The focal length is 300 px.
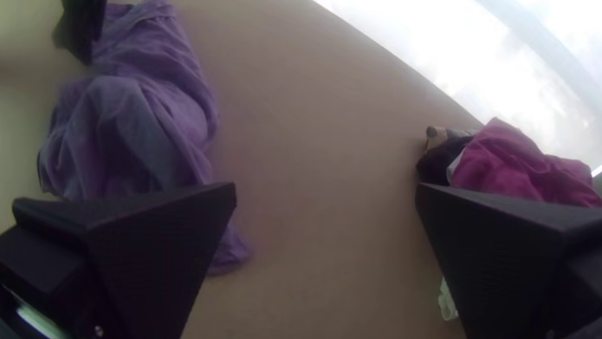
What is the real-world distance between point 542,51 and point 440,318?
0.61 m

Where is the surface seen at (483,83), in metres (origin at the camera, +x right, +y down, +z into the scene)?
(0.468, -0.204, 0.637)

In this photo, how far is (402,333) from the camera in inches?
11.76

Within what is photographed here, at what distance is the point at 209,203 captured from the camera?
9.3 cm

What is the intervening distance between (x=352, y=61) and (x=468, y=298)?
1.551 feet

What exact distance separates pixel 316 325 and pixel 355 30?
514 millimetres

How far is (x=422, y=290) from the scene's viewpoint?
330 mm

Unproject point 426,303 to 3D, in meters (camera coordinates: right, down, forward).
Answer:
(0.149, 0.174, 0.323)

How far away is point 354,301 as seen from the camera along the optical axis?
1.009 feet

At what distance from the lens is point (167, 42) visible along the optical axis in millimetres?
366

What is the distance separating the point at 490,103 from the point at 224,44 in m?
0.67

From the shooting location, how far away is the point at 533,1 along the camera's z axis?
0.42 m

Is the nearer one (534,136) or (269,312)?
(269,312)

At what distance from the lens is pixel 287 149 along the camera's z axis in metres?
0.37

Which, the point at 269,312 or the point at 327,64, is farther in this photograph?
the point at 327,64

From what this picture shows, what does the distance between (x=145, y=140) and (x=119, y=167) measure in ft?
0.20

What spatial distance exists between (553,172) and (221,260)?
1.326 ft

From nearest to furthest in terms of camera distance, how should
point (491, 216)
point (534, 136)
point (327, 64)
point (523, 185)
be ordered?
point (491, 216)
point (523, 185)
point (327, 64)
point (534, 136)

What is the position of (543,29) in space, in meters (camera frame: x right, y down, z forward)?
(0.541, -0.287, 0.442)

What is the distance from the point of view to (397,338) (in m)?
0.29

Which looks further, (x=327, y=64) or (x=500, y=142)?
(x=327, y=64)

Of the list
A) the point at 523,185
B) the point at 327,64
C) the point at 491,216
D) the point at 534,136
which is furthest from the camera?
the point at 534,136

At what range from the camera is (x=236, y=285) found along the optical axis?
11.28 inches
